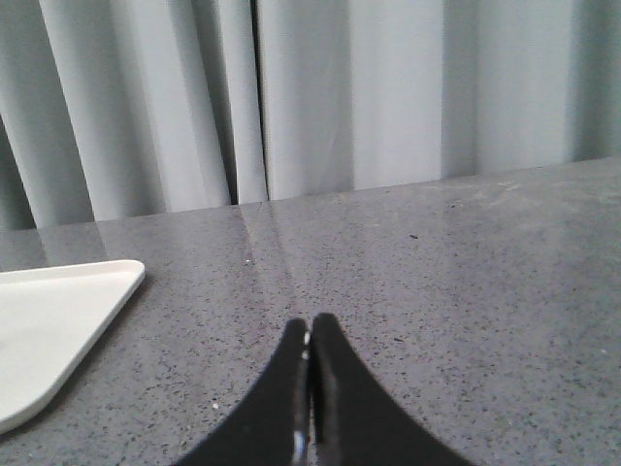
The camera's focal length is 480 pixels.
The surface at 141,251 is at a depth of 514 mm.
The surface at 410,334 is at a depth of 308 mm.
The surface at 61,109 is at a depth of 648 mm.
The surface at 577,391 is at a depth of 244 mm.
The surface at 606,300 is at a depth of 320 mm.
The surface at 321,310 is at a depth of 352 mm.
